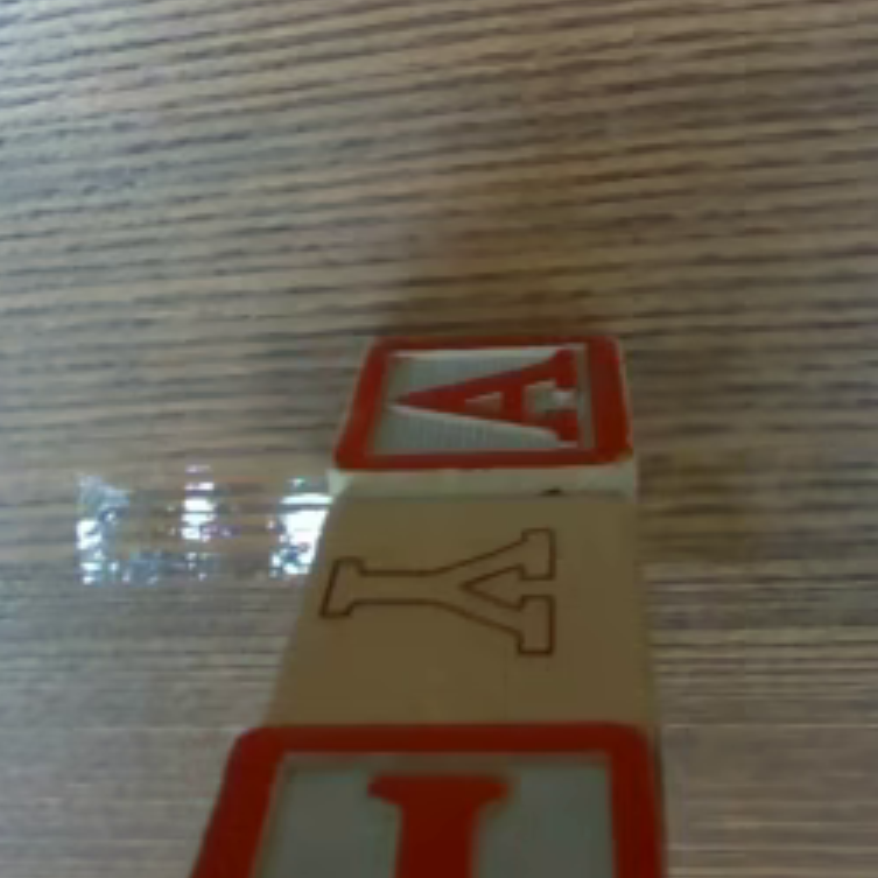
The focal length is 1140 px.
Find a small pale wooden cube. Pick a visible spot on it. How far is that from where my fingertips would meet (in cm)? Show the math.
Where the fingertips would meet: at (396, 707), depth ≈ 9.5 cm
Small pale wooden cube: at (473, 624), depth ≈ 9.2 cm
Ahead = object depth - fingertip depth = 9.2 - 9.5 = -0.3 cm
Right of the fingertips ≈ 0.6 cm
Down from the fingertips ≈ -0.8 cm
Distance = √(ahead² + right² + down²) = √((-0.3)² + 0.6² + (-0.8)²) = 1.0 cm
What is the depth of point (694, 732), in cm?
15.7
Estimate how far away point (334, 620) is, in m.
0.094
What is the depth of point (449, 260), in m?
0.133
